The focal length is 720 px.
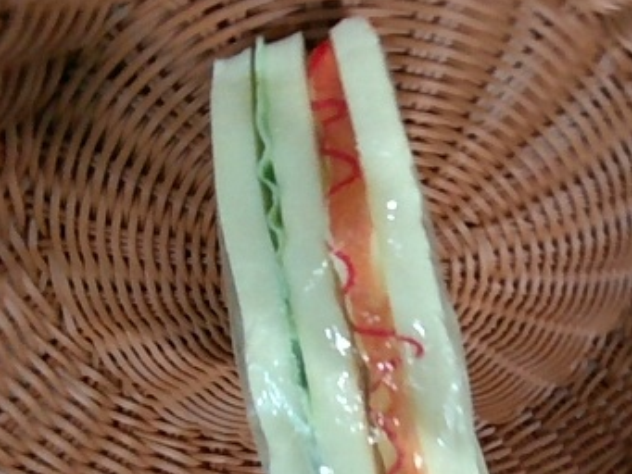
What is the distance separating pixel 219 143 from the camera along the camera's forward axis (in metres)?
0.19

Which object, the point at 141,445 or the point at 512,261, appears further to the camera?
the point at 141,445

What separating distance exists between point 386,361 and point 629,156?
4.61 inches

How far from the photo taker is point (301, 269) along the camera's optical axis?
0.18 metres

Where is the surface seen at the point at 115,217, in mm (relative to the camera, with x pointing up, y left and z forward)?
(6, 62, 240)

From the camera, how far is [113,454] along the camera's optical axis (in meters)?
0.28

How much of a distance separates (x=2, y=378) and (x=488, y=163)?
0.17m

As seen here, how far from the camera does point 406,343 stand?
173 millimetres

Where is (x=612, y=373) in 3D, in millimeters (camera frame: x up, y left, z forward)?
(-56, -121, 278)

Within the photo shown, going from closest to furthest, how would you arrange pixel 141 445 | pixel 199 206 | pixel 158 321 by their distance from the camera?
pixel 199 206, pixel 158 321, pixel 141 445

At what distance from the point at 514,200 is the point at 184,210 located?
0.11 m

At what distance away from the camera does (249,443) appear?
0.31 m

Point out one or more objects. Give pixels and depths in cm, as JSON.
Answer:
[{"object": "sandwich", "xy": [341, 349], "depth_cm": 17.7}, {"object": "basket", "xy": [629, 182], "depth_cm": 23.2}]

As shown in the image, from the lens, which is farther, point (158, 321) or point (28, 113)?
point (158, 321)

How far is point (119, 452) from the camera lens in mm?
282

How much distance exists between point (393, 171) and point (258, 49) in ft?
0.17

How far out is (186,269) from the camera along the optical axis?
0.25 meters

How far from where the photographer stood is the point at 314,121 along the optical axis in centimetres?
18.8
